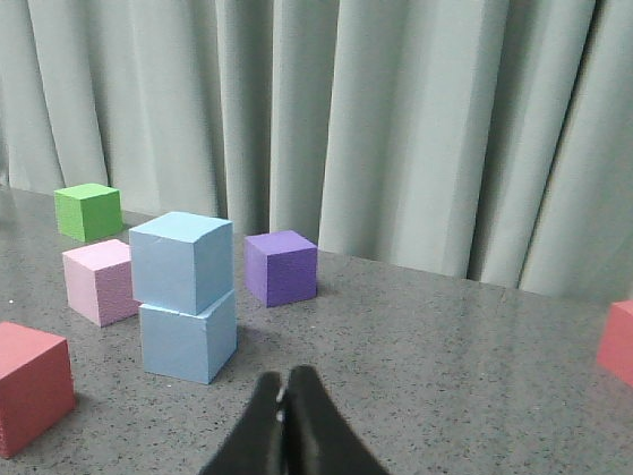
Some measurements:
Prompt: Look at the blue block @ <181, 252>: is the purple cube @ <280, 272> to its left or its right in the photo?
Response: right

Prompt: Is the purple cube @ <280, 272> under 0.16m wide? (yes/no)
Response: yes

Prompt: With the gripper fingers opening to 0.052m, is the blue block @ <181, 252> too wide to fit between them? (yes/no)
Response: yes

